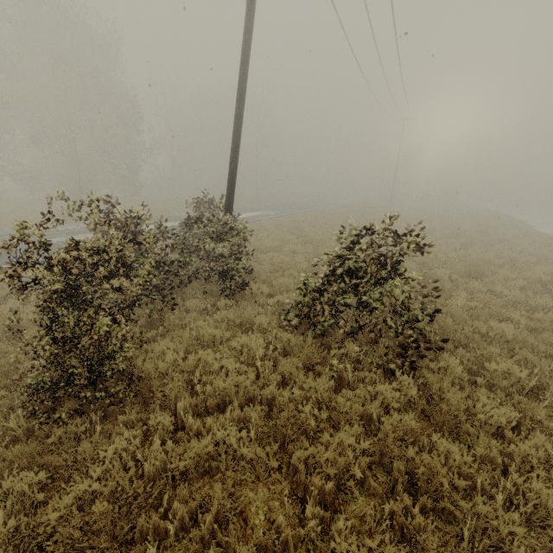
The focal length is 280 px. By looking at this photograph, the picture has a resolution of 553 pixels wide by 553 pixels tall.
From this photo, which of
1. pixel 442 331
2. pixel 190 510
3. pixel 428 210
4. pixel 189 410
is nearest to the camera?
pixel 190 510

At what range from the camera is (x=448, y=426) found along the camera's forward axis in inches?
168

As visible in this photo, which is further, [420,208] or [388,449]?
[420,208]

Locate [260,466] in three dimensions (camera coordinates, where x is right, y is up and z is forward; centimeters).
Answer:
(-22, -257, 375)

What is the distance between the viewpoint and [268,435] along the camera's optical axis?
165 inches

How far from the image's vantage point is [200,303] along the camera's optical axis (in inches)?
307

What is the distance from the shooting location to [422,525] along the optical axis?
289cm

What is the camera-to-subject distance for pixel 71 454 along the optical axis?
11.1 ft

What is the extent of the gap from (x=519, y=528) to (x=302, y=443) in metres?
2.32

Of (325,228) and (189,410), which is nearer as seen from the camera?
(189,410)

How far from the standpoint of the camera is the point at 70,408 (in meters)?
4.17

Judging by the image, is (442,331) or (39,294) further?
(442,331)

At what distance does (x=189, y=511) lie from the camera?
312cm

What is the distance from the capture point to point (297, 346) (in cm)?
595

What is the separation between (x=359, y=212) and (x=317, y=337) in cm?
2648

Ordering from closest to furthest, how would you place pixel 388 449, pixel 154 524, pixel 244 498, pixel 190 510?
pixel 154 524
pixel 190 510
pixel 244 498
pixel 388 449

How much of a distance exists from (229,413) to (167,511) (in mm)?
1273

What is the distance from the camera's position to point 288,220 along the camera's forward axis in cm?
2181

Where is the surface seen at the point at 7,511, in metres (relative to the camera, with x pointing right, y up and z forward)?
(-2.72, -2.37, 2.79)
